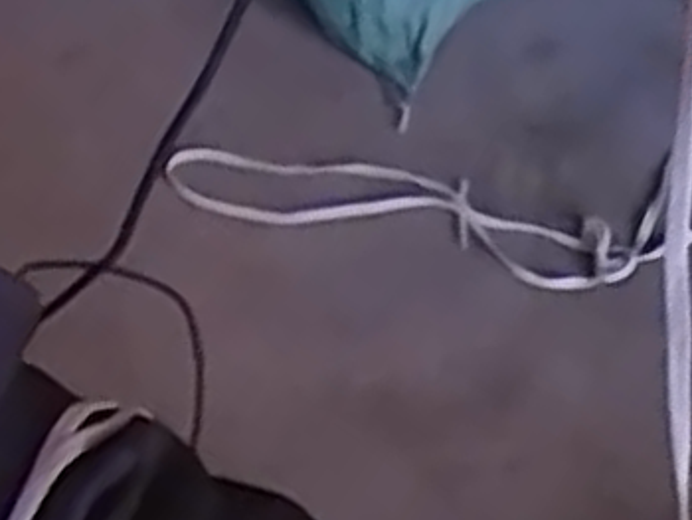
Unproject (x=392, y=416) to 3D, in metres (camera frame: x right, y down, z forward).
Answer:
(0.033, 0.109, 0.959)

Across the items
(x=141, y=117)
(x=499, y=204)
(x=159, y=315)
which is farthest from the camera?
(x=141, y=117)

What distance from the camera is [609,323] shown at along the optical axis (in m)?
0.98

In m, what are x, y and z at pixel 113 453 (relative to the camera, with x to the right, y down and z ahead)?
(-0.075, 0.063, 0.453)

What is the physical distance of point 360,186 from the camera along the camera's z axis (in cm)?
109.9

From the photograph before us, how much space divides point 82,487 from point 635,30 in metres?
0.85

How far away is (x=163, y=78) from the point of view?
3.901 feet

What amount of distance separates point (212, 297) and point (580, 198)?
0.30m

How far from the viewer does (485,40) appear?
3.901 ft

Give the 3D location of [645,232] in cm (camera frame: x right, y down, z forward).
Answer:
(23.1, -2.2, 104.9)

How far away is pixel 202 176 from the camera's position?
1.11m

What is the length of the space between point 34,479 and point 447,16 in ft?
2.48

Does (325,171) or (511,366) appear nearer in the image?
(511,366)

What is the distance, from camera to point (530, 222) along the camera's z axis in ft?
3.48

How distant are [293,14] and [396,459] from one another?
424 millimetres

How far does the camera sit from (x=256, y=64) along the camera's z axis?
116.6 cm

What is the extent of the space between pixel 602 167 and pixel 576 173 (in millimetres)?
21

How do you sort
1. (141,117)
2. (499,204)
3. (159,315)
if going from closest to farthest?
(159,315) → (499,204) → (141,117)

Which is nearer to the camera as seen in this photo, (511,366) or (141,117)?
(511,366)

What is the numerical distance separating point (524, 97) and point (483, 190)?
0.12m

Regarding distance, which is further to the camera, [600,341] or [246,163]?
[246,163]

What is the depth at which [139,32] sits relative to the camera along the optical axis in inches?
47.27

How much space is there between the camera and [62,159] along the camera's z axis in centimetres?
119.4
